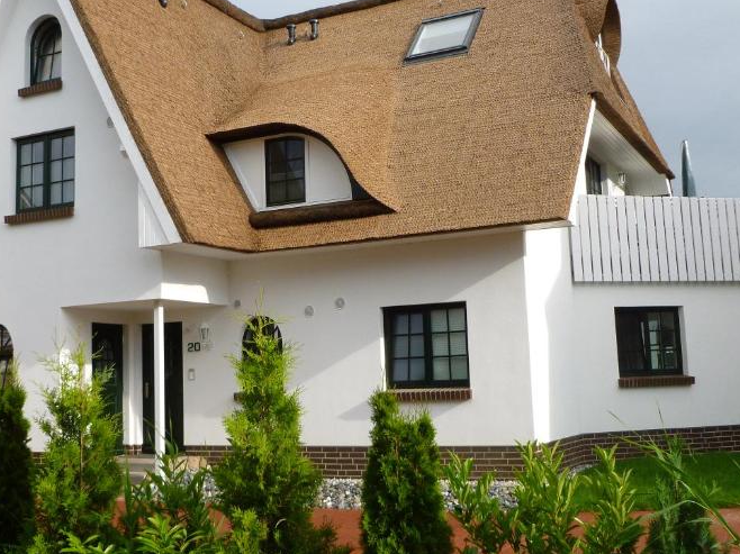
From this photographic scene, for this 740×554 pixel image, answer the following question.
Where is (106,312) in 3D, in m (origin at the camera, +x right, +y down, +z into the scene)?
(-4.66, 0.64, 15.64)

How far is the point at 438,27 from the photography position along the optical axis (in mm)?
18018

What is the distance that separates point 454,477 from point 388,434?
62cm

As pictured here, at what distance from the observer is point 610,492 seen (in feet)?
17.9

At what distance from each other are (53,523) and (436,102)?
11.0m

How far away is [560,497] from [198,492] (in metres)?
2.63

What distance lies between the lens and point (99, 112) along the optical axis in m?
15.0

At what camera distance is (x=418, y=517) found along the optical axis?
5502mm

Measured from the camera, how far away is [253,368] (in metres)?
6.13

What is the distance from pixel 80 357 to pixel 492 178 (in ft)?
26.7

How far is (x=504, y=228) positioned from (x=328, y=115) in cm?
365

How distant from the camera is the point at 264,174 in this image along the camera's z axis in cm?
1540

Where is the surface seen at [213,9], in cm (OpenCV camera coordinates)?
(-339, -579, 1912)

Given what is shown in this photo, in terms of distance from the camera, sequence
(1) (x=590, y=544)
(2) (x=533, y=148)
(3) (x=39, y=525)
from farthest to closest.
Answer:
(2) (x=533, y=148) → (3) (x=39, y=525) → (1) (x=590, y=544)

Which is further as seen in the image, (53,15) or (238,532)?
(53,15)

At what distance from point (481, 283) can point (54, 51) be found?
8.74 m

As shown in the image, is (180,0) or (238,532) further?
(180,0)

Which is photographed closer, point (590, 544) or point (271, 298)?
point (590, 544)

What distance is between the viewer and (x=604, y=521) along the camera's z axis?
5349 millimetres

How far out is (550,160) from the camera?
13573mm

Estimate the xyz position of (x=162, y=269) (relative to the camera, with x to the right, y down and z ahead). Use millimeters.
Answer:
(-3283, -124, 14050)

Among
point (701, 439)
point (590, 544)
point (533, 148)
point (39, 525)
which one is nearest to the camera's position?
point (590, 544)

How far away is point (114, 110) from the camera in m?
14.0
